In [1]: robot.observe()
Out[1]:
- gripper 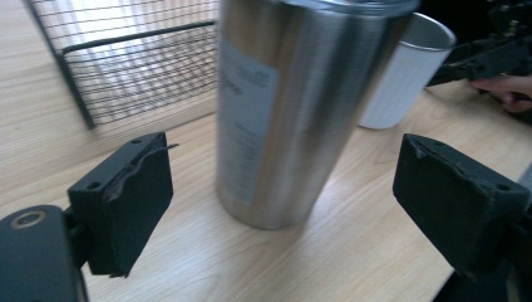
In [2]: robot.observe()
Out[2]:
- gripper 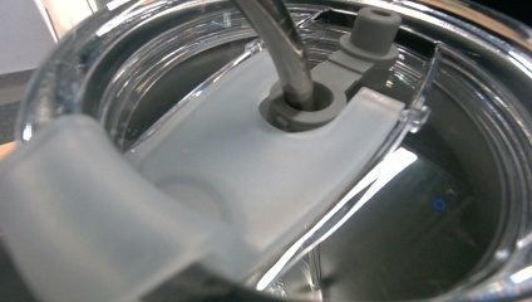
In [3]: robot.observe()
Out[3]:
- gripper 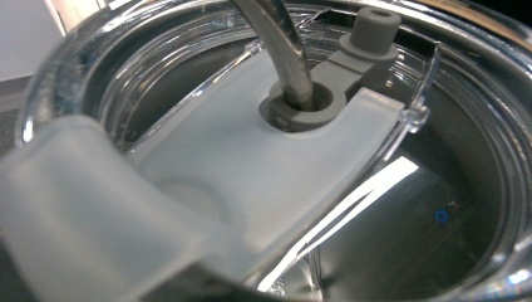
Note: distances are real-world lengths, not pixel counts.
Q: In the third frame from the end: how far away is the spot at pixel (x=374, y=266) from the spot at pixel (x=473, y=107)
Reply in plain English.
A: The real-world distance between the spot at pixel (x=473, y=107) and the spot at pixel (x=374, y=266) is approximately 29.2cm.
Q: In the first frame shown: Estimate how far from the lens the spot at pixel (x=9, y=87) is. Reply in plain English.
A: Along the camera's viewing axis, the spot at pixel (x=9, y=87) is 27.6cm out.
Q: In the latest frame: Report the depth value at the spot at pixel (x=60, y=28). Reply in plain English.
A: The photo places the spot at pixel (x=60, y=28) at a depth of 137.5cm.
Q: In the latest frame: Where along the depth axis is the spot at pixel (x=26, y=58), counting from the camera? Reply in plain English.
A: Looking through the camera, the spot at pixel (x=26, y=58) is about 135.6cm away.
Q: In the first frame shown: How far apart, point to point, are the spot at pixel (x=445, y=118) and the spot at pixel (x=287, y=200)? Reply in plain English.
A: Straight-line distance, the spot at pixel (x=445, y=118) to the spot at pixel (x=287, y=200): 27.2cm.
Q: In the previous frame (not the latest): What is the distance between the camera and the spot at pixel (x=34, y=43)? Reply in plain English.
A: Measured from the camera, the spot at pixel (x=34, y=43) is 135.8cm away.
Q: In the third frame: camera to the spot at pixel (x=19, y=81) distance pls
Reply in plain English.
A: The spot at pixel (x=19, y=81) is at a depth of 140.0cm.
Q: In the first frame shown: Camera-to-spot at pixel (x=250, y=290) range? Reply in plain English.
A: As far as I can tell, the spot at pixel (x=250, y=290) is 18.0cm from the camera.
